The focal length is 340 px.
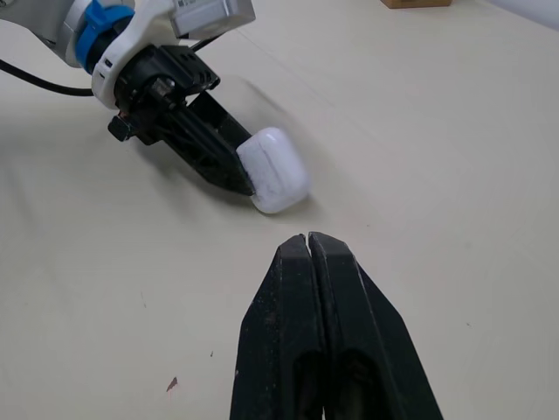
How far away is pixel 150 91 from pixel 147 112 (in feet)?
0.05

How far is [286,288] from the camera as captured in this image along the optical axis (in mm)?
68

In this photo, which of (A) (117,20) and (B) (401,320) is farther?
(A) (117,20)

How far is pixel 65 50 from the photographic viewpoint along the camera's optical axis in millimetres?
223

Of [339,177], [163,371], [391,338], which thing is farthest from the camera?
[339,177]

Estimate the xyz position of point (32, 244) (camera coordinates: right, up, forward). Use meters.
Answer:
(-0.162, -0.022, 0.220)

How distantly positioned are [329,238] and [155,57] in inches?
6.95

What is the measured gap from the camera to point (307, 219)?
0.778 ft

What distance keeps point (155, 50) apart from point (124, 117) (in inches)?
1.90

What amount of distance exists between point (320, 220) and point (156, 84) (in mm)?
135

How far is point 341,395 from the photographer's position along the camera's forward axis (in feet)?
0.20

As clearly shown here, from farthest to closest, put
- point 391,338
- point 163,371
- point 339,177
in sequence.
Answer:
point 339,177, point 163,371, point 391,338

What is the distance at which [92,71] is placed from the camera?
0.731 feet

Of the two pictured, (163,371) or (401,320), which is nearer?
(401,320)

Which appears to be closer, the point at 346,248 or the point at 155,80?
the point at 346,248

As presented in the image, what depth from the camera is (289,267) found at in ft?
0.24

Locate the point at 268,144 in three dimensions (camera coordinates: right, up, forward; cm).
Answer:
(-0.9, 4.3, 22.4)

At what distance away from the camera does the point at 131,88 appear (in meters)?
0.20

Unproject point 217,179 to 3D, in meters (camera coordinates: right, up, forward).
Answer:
(-0.043, 0.021, 0.229)

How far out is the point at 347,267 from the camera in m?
0.07

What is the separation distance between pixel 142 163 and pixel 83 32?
3.63 inches

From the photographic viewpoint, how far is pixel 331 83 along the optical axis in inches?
13.53
